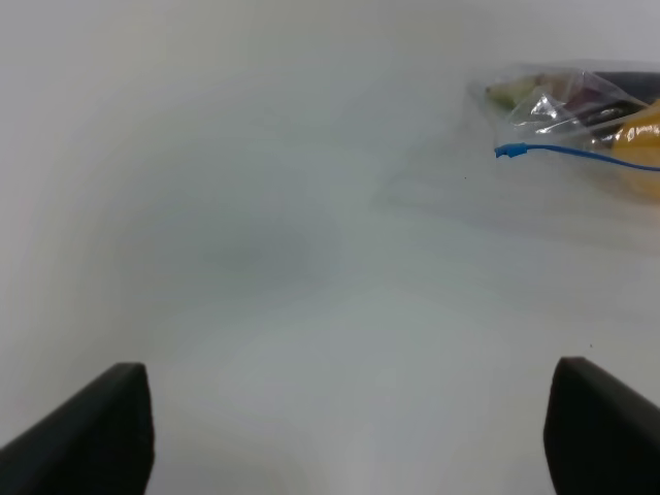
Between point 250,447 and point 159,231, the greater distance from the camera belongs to point 159,231.
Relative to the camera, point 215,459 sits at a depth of 14 inches.
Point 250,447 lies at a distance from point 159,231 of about 7 inches.
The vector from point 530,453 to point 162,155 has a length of 14 inches.
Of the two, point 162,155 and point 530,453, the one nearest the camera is point 530,453.
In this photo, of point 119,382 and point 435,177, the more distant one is point 435,177.
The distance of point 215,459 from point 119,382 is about 11 inches.
